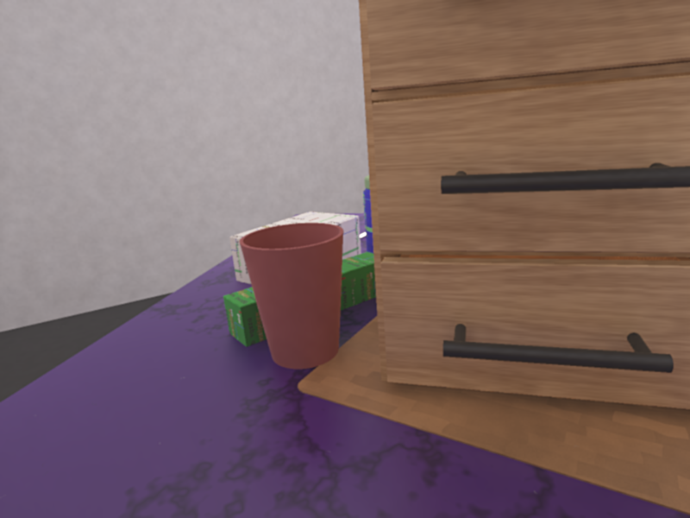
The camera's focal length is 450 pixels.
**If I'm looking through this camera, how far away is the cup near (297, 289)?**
361 millimeters

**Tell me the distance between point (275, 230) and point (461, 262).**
189 millimeters

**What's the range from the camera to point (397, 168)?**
298 millimeters

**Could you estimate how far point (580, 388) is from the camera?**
311 millimeters

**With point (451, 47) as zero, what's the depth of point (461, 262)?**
42 millimeters

